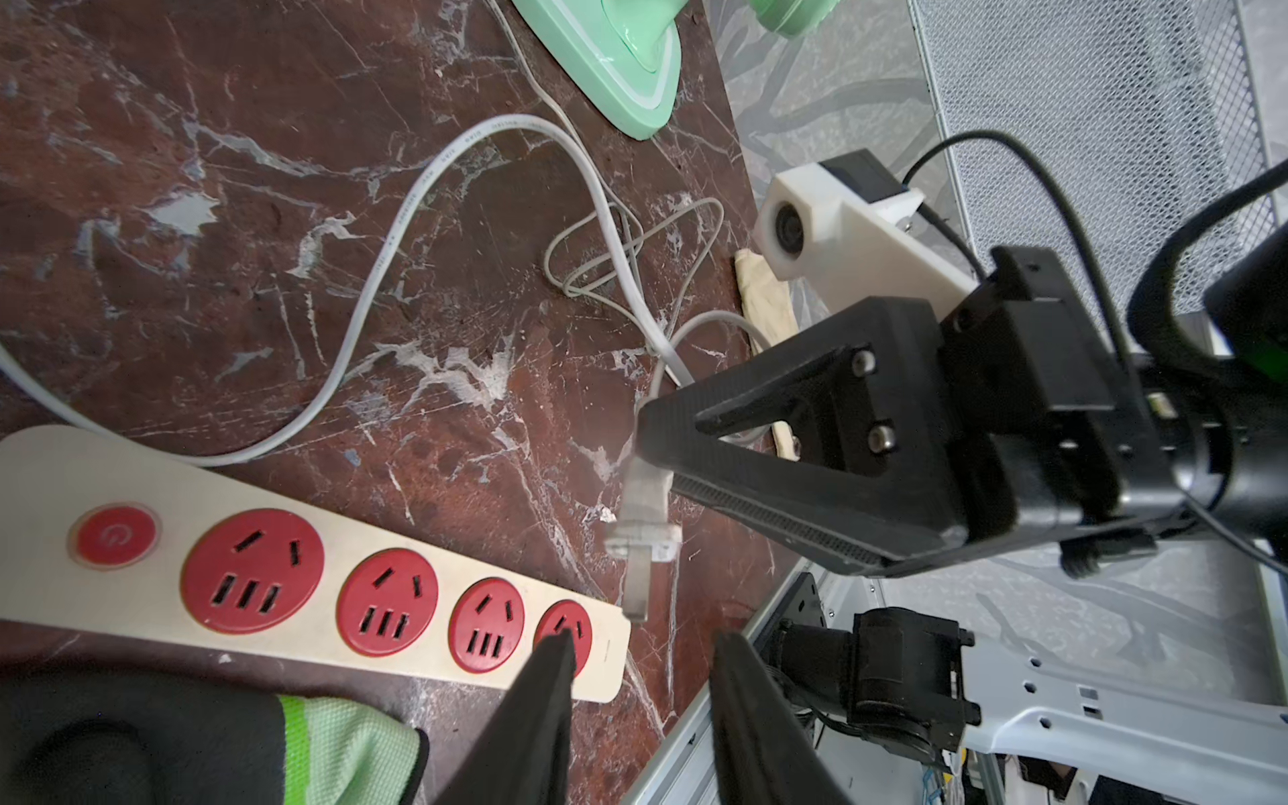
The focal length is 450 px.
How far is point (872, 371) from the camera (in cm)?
12.2
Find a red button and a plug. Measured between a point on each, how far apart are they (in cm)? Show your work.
Red button: pixel (111, 537), depth: about 12.7 cm
Plug: pixel (645, 537), depth: about 11.6 cm
Gap in the image plane: about 15.1 cm
Depth gap = 12.7 - 11.6 = 1.1 cm
Total distance = sqrt(gap in the image plane^2 + depth gap^2) = sqrt(15.1^2 + 1.1^2) = 15.1 cm
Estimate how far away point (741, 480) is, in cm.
12.0
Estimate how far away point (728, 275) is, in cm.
50.2
